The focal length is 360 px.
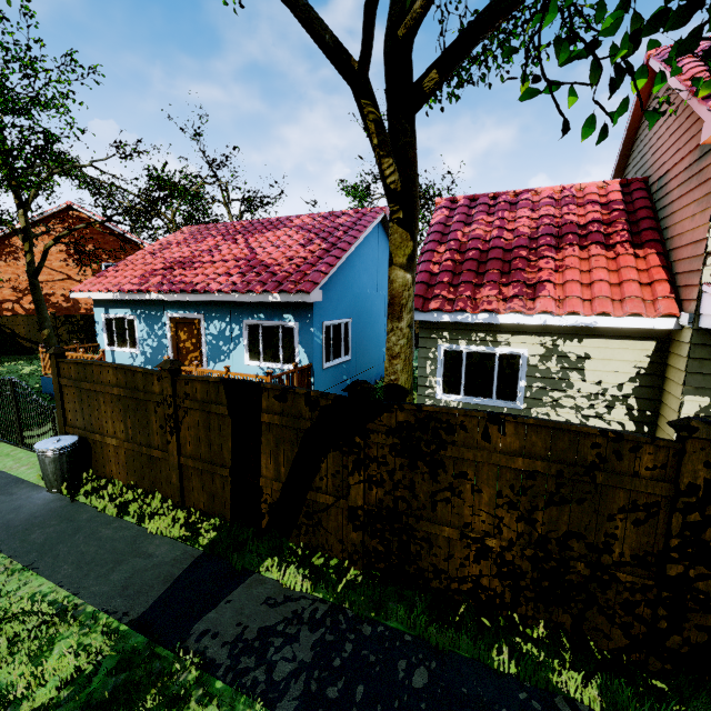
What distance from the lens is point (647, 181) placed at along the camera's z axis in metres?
8.91

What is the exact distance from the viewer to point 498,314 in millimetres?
7723

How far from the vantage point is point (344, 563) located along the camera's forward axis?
16.4 ft

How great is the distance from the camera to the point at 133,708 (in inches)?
129

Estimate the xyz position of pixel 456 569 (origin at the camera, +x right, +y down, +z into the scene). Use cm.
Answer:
(122, 259, 431)

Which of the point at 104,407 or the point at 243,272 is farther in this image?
the point at 243,272

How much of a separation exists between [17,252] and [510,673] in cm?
3418

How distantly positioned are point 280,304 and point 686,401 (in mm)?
9291

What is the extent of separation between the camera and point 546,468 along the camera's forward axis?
12.1ft

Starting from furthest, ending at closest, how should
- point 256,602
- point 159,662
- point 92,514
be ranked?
point 92,514
point 256,602
point 159,662

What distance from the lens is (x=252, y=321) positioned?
10.8 metres

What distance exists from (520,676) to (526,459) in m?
2.10

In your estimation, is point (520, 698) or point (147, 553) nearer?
point (520, 698)

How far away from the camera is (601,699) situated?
337 cm

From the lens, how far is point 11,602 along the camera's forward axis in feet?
14.4

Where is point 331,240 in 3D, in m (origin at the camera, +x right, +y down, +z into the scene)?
(-0.78, -3.73, 11.55)

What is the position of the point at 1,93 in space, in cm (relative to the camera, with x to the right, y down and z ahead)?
(-1225, -906, 1231)

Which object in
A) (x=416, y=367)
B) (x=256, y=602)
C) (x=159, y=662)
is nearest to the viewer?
(x=159, y=662)

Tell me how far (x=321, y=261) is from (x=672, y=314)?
27.2ft

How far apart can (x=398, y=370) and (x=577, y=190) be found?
801 centimetres

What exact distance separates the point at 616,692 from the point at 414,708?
1871 millimetres

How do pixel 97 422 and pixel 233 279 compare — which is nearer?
pixel 97 422

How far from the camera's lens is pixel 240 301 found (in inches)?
431
